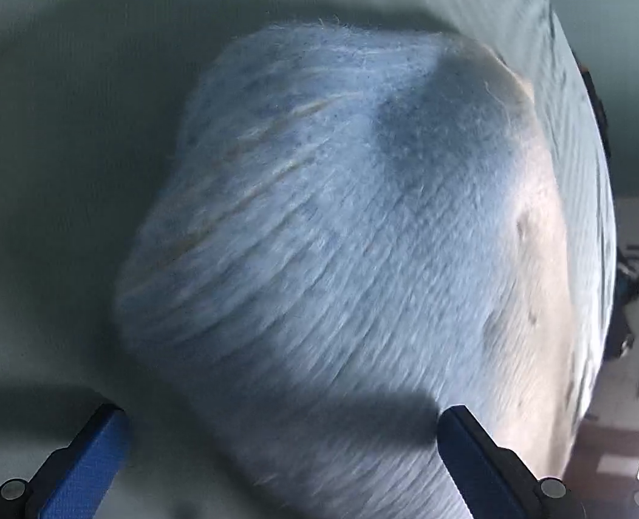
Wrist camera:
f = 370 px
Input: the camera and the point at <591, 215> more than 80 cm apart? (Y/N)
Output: N
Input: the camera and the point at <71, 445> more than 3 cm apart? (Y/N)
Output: Y
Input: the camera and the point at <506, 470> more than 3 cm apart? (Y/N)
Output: Y
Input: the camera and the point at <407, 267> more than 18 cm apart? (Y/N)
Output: N
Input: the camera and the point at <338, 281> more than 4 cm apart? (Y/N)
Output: Y
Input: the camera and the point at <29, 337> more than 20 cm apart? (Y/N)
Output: N
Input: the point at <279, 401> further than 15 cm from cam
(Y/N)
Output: N
